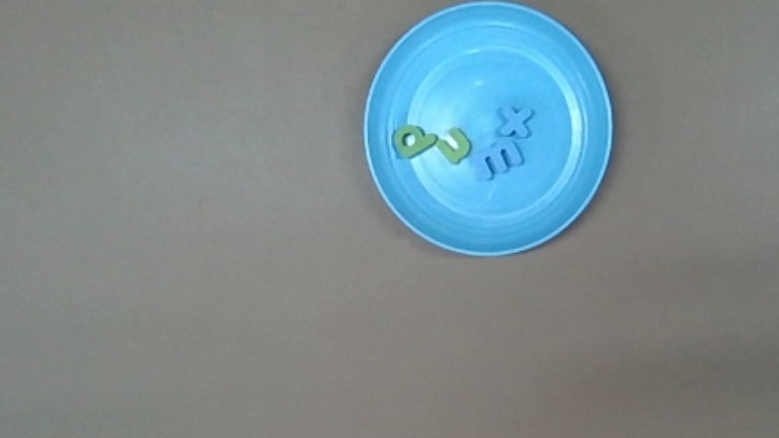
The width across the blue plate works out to 7.8 in.
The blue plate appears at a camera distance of 22.7 in.
